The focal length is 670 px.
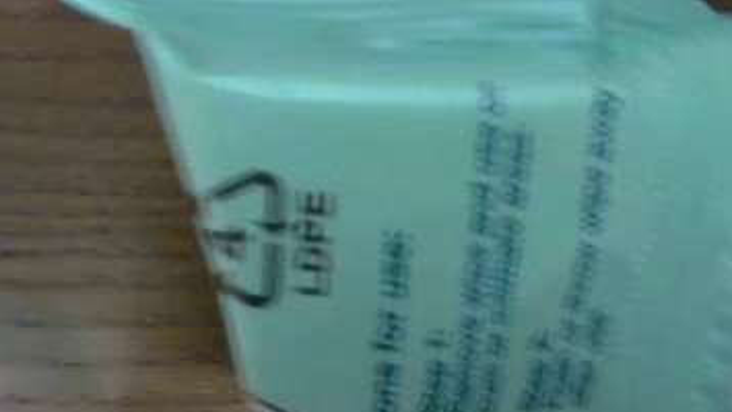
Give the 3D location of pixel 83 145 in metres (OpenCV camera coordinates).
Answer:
(-0.034, -0.007, 0.083)

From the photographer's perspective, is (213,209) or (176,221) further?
(176,221)

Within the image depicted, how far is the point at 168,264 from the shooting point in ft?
0.284

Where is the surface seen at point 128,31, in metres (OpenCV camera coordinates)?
(-0.027, -0.019, 0.080)

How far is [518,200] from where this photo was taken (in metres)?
0.047

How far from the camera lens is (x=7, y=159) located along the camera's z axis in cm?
8.4

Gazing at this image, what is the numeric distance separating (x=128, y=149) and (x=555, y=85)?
5.5 cm

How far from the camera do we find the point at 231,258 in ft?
0.148

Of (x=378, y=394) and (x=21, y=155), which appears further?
(x=21, y=155)

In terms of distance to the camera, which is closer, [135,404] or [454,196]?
[454,196]

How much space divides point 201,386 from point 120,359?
0.011m

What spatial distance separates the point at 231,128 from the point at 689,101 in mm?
33

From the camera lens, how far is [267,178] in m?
0.044

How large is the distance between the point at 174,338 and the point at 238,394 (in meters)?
0.011

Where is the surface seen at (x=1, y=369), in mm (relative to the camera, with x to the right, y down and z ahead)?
(-49, 22, 92)

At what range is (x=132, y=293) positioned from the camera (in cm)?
8.8

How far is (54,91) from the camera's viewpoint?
8.2 centimetres

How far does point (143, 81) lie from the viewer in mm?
81

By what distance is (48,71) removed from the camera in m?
0.081

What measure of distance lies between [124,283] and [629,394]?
0.209ft
